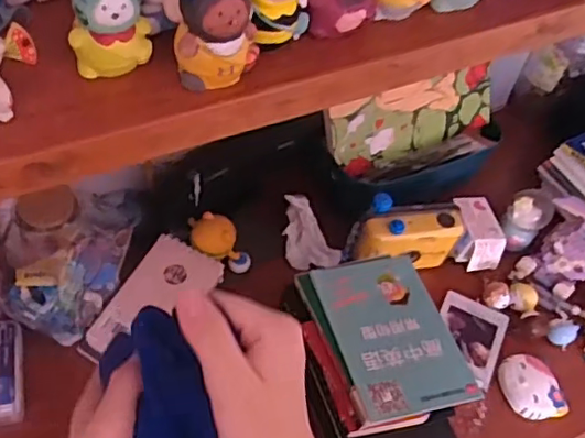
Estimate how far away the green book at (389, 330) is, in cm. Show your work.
Edge pixels: (353, 262), (427, 412)
Actual size ≈ 14.1 cm
Size in pixels = √((427 − 353)² + (412 − 262)²) = 167 px
Focal length ≈ 660 px
Depth = focal length × actual size ÷ size in pixels = 660 × 14.1 ÷ 167 = 55.7 cm
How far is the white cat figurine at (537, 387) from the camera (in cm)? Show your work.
Edge pixels: (513, 354), (546, 420)
Actual size ≈ 7.0 cm
Size in pixels = √((546 − 513)² + (420 − 354)²) = 74 px
Depth = focal length × actual size ÷ size in pixels = 660 × 7.0 ÷ 74 = 62.4 cm
